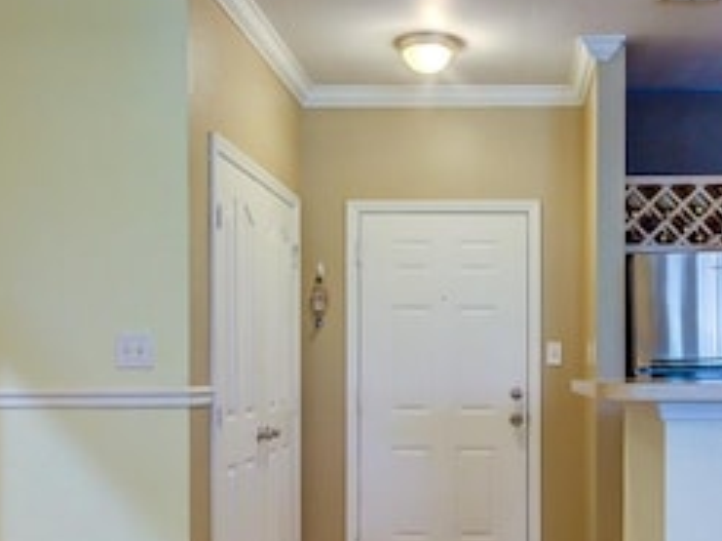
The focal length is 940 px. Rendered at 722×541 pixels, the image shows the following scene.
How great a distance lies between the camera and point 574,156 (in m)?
4.83

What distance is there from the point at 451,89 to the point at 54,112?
2173 millimetres

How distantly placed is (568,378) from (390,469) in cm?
105

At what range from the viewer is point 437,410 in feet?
16.0

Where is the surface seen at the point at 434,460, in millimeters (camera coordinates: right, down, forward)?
(388, 998, 4847)

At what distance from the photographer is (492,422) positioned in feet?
15.8

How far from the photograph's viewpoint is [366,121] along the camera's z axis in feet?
16.4

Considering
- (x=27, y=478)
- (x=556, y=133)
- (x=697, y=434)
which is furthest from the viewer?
(x=556, y=133)

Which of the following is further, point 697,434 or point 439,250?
point 439,250

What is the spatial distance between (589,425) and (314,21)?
2.22 meters

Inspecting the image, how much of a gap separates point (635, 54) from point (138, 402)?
2.65 meters

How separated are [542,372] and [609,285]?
93 cm

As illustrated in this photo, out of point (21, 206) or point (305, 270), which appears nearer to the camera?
point (21, 206)

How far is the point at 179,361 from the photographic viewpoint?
317 cm

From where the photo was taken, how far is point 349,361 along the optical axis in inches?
194

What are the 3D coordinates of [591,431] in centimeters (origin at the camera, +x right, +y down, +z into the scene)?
(109, 76, 428)

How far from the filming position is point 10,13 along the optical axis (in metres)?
3.34

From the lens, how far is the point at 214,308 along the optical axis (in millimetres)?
3452

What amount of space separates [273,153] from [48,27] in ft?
4.23

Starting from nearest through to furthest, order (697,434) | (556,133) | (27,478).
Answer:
(697,434)
(27,478)
(556,133)

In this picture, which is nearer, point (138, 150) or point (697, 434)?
point (697, 434)

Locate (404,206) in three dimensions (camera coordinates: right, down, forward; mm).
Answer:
(243, -317, 4942)

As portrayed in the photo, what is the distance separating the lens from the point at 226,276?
360 cm
